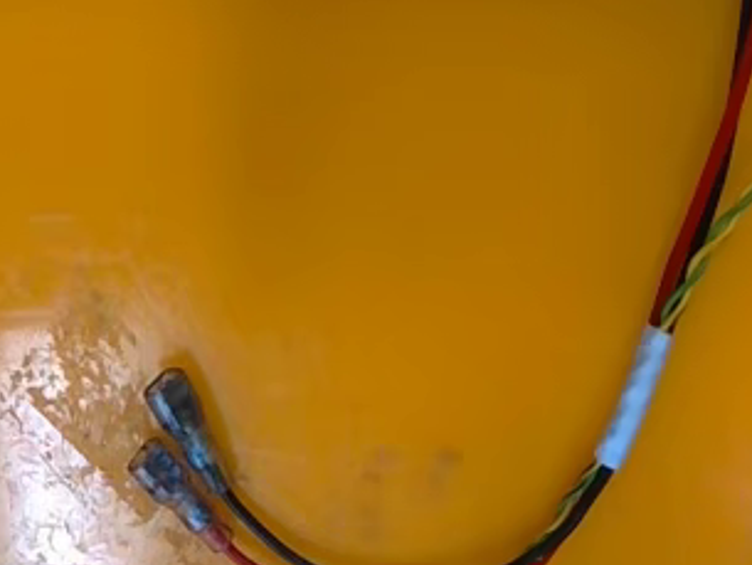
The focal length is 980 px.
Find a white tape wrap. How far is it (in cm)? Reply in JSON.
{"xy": [652, 349], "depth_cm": 15.3}
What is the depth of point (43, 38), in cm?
14.7
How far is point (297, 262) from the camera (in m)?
0.15
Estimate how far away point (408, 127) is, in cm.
14.9
